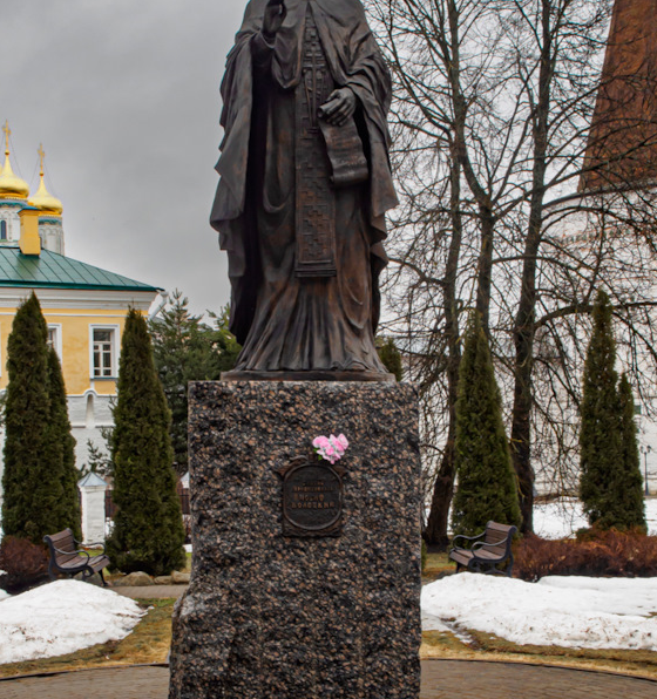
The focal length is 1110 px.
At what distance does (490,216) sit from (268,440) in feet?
40.4

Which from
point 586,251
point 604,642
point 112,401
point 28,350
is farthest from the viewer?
point 112,401

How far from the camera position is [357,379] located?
5448 millimetres

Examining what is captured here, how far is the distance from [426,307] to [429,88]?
11.3ft

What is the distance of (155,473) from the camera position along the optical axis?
1515cm

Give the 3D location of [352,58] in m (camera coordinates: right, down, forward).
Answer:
(0.13, -1.54, 5.79)

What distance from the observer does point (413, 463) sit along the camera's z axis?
208 inches

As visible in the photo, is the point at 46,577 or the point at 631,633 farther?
the point at 46,577

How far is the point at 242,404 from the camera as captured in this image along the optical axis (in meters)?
5.19

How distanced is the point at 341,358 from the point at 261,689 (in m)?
1.58

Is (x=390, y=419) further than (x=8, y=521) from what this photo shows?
No

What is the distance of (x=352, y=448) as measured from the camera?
5.18 metres

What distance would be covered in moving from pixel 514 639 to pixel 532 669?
1.46 m

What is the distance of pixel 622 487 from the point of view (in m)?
15.9

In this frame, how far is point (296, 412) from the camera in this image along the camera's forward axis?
5186 millimetres

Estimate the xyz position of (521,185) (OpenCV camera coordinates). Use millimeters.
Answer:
(3015, -2558, 17229)

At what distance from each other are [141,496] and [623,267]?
8.00 meters

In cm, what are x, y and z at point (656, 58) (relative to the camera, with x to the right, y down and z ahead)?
(540, -480, 1806)

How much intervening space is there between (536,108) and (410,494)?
1302 cm

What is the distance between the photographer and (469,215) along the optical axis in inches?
664

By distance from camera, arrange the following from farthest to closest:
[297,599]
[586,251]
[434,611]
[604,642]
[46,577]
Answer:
[586,251]
[46,577]
[434,611]
[604,642]
[297,599]

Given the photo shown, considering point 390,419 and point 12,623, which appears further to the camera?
point 12,623

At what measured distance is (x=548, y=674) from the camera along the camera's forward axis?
7044 millimetres
